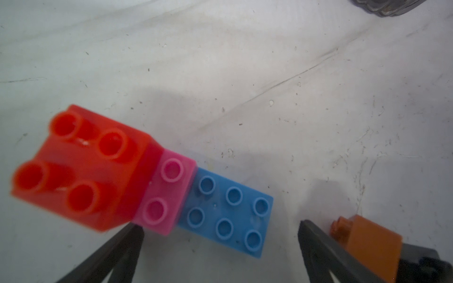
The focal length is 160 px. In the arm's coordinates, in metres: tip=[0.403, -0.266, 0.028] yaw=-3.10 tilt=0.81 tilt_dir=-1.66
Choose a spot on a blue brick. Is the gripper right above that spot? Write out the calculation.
Blue brick: at (214, 211)
Going straight down, the gripper lands at: (222, 229)
Error right in the picture: about -0.007 m
Error up in the picture: about 0.010 m
Picture right, in the arm's axes = (cos(yaw), sin(yaw)) = (cos(-3.10), sin(-3.10)) = (-0.999, -0.042)
Picture up, in the arm's axes = (-sin(yaw), cos(yaw)) = (0.042, -0.999)
Move = error right * picture right + error up * picture up = -0.007 * (-0.999, -0.042) + 0.010 * (0.042, -0.999) = (0.007, -0.010) m
New position = tip + move = (0.403, -0.266) + (0.007, -0.010) = (0.410, -0.276) m
Length of the move = sqrt(0.007^2 + (-0.010)^2) = 0.012 m
Lined up (within 0.02 m)? 0.012 < 0.02, so yes
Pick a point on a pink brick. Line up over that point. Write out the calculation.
Pink brick: at (167, 189)
Going straight down, the gripper lands at: (222, 229)
Error right in the picture: about -0.028 m
Error up in the picture: about 0.019 m
Picture right, in the arm's axes = (cos(yaw), sin(yaw)) = (cos(-3.10), sin(-3.10)) = (-0.999, -0.042)
Picture up, in the arm's axes = (-sin(yaw), cos(yaw)) = (0.042, -0.999)
Move = error right * picture right + error up * picture up = -0.028 * (-0.999, -0.042) + 0.019 * (0.042, -0.999) = (0.029, -0.018) m
New position = tip + move = (0.403, -0.266) + (0.029, -0.018) = (0.432, -0.284) m
Length of the move = sqrt(0.029^2 + (-0.018)^2) = 0.034 m
Lined up before the move (within 0.02 m)? 0.034 >= 0.02, so no
